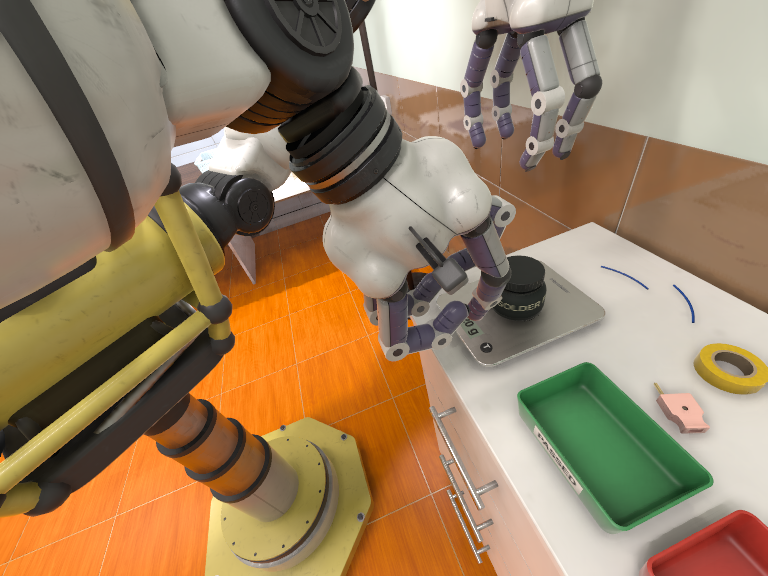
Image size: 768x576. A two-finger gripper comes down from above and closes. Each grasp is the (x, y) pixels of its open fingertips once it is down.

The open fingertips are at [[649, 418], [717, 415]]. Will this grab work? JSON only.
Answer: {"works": true}

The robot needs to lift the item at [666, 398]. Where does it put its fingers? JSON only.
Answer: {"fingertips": [[651, 409], [703, 407]]}

